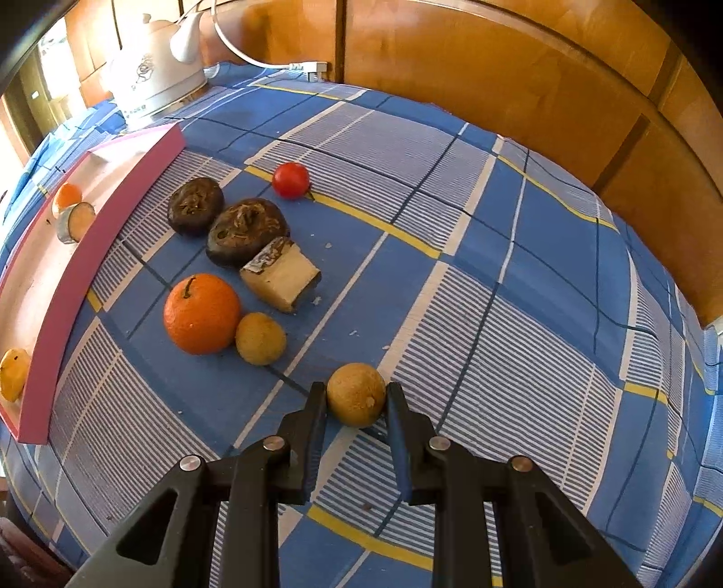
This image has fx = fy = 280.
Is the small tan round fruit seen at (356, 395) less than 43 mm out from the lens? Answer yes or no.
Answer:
no
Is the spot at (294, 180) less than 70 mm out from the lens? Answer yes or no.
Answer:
no
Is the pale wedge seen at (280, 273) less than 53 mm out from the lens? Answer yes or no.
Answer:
no
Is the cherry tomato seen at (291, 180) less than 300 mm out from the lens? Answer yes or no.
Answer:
yes
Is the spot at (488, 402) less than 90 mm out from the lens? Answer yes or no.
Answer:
no
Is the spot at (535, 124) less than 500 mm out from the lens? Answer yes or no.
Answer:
yes
